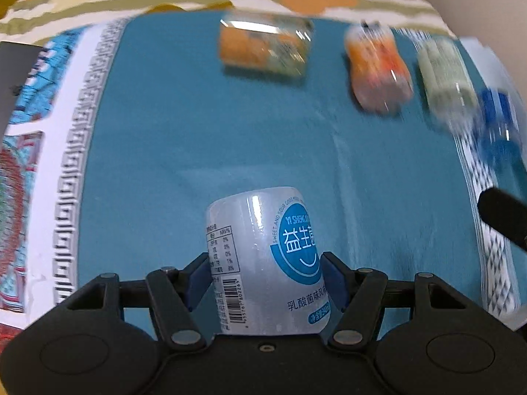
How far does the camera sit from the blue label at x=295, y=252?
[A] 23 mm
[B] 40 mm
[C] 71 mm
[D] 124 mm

D

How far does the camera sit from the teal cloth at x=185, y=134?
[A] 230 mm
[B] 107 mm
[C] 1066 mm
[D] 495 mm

A

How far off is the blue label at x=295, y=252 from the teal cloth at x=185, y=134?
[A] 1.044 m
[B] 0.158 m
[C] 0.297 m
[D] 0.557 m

B

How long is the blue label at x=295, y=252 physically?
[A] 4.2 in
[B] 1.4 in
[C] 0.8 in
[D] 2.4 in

B

